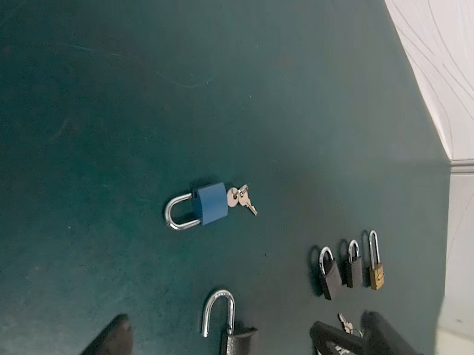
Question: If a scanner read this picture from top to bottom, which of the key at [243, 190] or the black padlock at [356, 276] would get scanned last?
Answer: the black padlock

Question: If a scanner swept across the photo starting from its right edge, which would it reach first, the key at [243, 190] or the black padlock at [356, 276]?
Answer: the black padlock

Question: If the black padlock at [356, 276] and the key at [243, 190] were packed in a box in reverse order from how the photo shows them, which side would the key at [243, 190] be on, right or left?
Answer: right

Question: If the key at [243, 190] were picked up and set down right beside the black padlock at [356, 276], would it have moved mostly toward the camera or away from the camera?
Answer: away from the camera

